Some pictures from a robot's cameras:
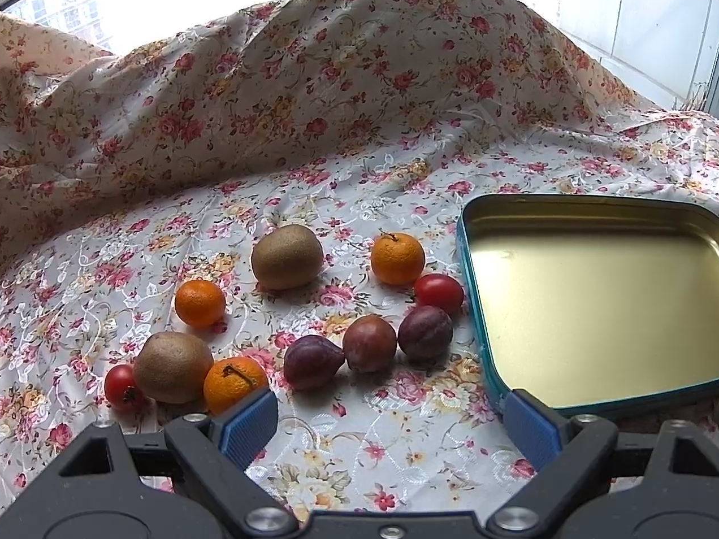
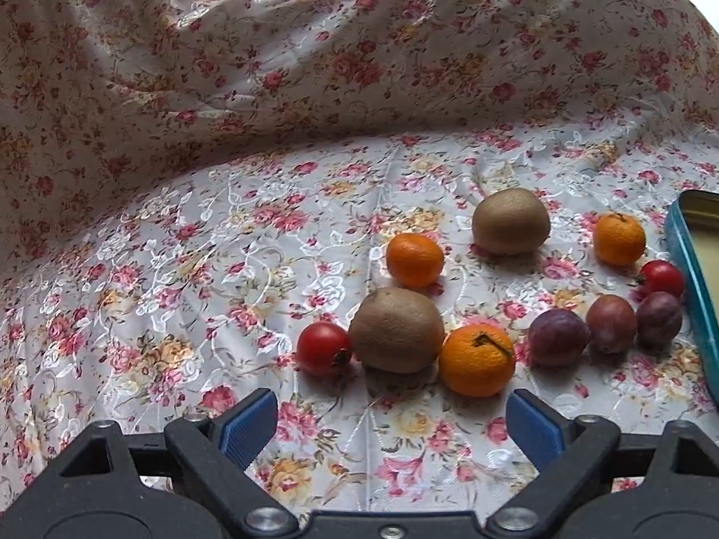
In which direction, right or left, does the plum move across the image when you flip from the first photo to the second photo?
right
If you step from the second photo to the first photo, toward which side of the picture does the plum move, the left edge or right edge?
left edge
